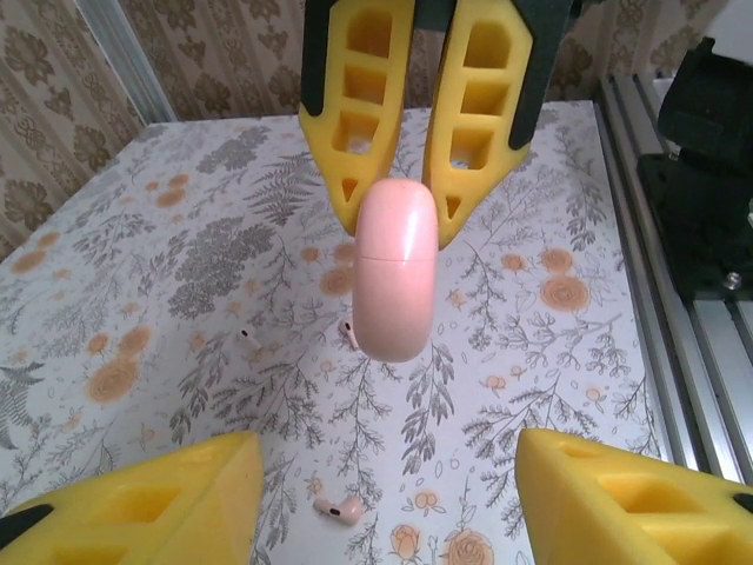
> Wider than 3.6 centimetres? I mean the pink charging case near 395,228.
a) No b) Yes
a) No
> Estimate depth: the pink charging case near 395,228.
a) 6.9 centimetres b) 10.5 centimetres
b) 10.5 centimetres
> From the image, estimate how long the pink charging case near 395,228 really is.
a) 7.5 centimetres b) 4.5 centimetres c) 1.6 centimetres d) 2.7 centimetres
b) 4.5 centimetres
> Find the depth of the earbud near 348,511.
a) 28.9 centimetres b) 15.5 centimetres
a) 28.9 centimetres
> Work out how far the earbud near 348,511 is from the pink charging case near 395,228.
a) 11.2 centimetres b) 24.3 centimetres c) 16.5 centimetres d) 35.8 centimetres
b) 24.3 centimetres
